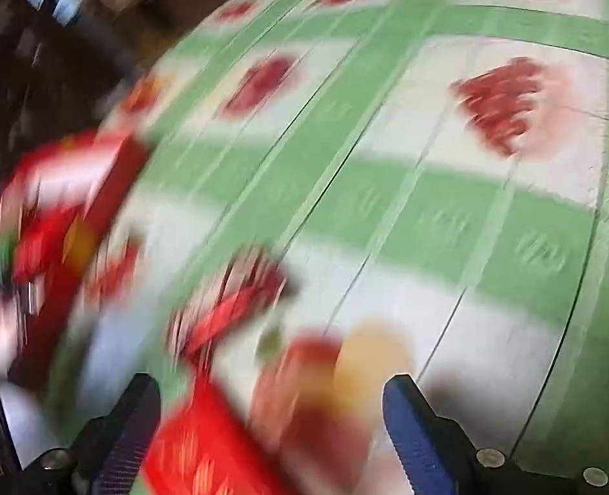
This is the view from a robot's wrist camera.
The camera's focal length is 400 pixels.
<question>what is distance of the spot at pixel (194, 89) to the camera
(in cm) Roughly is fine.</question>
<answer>40</answer>
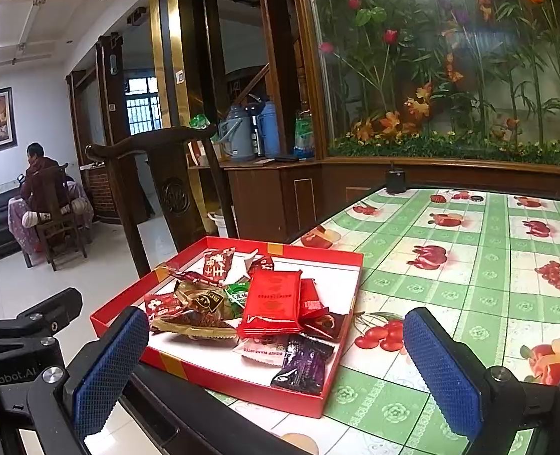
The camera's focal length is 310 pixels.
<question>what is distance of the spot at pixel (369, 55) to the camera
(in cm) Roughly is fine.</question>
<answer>139</answer>
